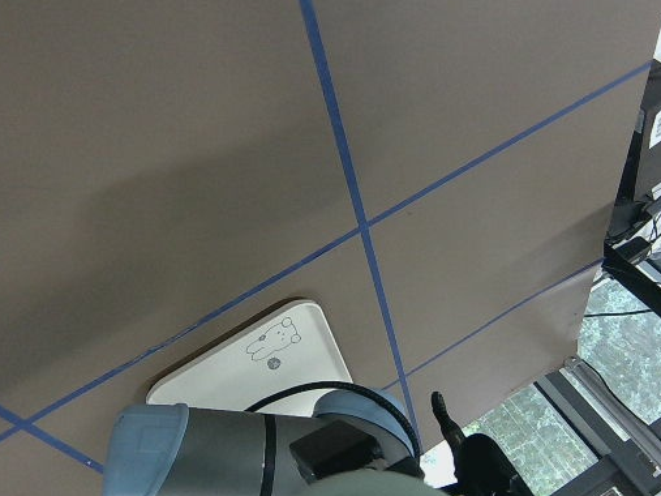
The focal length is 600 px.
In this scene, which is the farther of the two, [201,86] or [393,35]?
[393,35]

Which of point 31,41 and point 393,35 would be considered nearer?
point 31,41

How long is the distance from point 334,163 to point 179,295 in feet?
0.643

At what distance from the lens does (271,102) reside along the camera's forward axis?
1.596 ft

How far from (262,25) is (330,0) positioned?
5.6 cm

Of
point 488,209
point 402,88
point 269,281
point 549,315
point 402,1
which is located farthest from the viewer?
point 549,315

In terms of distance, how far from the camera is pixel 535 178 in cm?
76.1

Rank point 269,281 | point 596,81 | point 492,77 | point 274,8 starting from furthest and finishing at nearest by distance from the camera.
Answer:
1. point 596,81
2. point 269,281
3. point 492,77
4. point 274,8

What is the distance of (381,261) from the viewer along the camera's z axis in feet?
2.348

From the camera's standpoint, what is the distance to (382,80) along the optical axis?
1.736 feet

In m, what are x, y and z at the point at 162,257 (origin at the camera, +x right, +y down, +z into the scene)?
(-0.151, 0.009, 0.540)

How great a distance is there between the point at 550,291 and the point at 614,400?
0.388m

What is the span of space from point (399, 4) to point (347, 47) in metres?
0.053

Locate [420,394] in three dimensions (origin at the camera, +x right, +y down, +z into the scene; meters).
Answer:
(0.157, 0.256, 1.054)

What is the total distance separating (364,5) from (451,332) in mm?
594

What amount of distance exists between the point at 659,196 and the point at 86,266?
1.087 metres

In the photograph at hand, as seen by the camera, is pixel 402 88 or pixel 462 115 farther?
pixel 462 115

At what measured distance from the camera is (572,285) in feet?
3.491

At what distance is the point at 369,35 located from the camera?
1.607 feet

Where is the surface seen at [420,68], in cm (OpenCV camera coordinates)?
(8.0, -16.0, 54.1)

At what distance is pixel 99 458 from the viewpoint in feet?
2.313

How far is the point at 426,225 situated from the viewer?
713mm

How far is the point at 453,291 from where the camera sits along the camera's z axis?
85.6cm
